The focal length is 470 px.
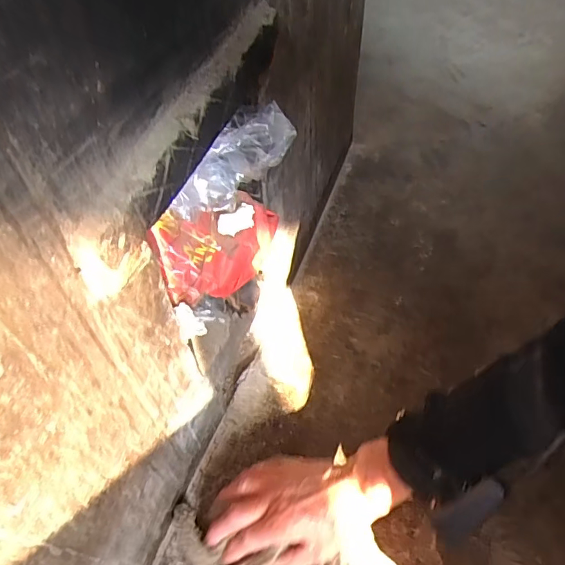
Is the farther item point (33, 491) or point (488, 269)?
point (488, 269)

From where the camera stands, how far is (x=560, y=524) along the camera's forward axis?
47.1 cm

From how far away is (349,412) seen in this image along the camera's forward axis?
54.5 cm

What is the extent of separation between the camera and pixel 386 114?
0.873 metres

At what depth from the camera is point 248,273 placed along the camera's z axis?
0.424 meters

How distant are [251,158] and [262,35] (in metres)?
0.086

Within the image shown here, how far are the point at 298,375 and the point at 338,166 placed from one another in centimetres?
36.1

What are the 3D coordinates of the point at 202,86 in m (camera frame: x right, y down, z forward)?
(-0.047, -0.116, 0.281)

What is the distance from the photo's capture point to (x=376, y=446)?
0.424 m

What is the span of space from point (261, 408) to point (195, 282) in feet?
0.728

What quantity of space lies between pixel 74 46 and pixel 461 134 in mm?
779

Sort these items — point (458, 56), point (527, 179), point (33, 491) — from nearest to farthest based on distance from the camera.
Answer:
point (33, 491)
point (527, 179)
point (458, 56)

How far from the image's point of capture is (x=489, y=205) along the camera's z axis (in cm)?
73.0

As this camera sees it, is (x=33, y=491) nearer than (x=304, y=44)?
Yes

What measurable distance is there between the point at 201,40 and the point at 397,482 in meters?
0.363

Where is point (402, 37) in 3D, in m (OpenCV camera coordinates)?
(0.261, -0.532, 1.030)

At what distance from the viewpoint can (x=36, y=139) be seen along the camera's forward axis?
0.187 metres

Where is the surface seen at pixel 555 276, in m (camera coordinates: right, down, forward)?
(0.376, -0.008, 0.652)

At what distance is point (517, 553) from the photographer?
45.6 centimetres

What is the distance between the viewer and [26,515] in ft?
0.803

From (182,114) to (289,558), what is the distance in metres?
0.385

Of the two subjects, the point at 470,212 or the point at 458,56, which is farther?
the point at 458,56

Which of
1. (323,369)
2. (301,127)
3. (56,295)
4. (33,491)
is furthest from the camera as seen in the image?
(323,369)
